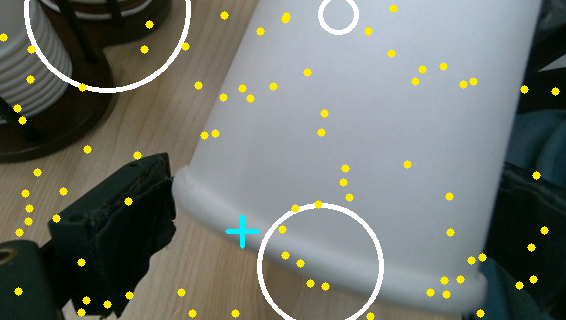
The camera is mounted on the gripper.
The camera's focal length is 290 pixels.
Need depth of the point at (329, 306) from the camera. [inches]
7.0in.
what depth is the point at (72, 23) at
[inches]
6.7in.
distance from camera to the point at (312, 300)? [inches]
7.0in.
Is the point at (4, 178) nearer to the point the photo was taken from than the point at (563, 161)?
Yes.
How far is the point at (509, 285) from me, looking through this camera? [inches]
6.9in.
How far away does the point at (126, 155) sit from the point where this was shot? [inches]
7.4in.
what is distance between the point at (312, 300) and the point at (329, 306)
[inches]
0.4in.
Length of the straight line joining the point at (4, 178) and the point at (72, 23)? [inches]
3.9in.
